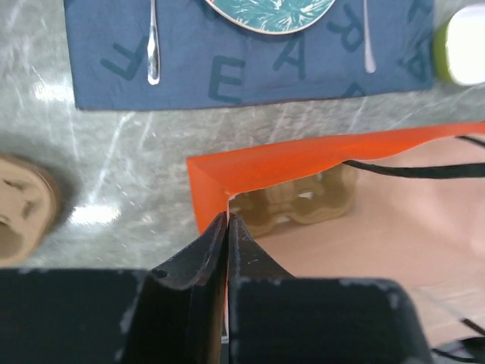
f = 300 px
Operator: How far sideways must you move the gripper to be aligned with the brown cup carrier at (29, 191), in cm?
Robot: Left: 22.5 cm.
Operator: Going 5.6 cm along the direction the fingers point: short of the brown cup carrier at (29, 191) still? True or false?
Robot: True.
